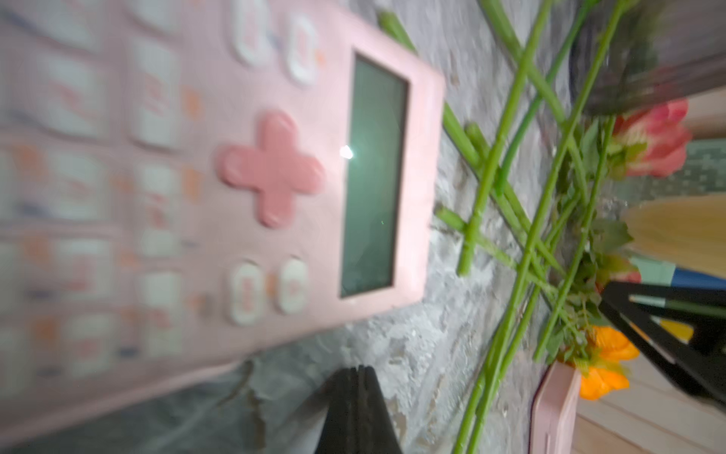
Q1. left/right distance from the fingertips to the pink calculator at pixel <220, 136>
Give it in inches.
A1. Approximately 1.1in left.

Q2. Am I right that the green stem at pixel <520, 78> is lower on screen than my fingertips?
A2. No.

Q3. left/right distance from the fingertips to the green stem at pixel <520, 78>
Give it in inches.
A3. Approximately 3.5in right.

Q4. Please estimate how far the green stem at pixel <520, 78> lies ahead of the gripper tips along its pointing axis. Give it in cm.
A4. Still 9.5cm.

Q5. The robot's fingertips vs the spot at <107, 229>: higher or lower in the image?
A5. The robot's fingertips are lower in the image.

